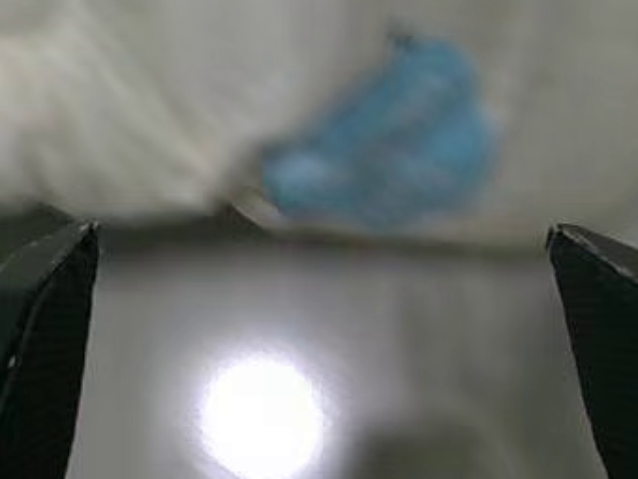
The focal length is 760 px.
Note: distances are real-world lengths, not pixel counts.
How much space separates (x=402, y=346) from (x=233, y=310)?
0.121 m

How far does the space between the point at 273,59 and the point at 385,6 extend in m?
0.032

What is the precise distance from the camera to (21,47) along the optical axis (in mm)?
180

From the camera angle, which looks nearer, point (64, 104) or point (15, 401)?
point (15, 401)

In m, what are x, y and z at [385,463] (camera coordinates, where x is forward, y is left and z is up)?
(0.519, -0.043, -0.144)

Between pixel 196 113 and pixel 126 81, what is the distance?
0.063ft

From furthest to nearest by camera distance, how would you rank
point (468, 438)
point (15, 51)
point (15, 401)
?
1. point (468, 438)
2. point (15, 51)
3. point (15, 401)

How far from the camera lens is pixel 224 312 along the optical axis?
1.803 feet

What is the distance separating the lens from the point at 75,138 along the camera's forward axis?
0.639 feet

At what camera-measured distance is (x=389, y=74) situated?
183mm

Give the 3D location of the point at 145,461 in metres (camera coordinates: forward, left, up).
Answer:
(0.529, 0.119, -0.150)

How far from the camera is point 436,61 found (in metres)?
0.184

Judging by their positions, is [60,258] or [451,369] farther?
[451,369]

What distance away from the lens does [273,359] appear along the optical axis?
541 mm

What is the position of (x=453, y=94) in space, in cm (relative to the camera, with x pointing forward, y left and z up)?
(18.7, -3.3, 3.6)

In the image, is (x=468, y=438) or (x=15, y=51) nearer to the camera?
(x=15, y=51)

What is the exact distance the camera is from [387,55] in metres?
0.185

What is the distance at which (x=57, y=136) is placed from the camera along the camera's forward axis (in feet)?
0.639

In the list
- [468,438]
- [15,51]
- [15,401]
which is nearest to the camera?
[15,401]

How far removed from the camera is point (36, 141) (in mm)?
196

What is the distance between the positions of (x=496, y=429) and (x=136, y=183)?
0.375m

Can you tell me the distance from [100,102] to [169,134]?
20 millimetres
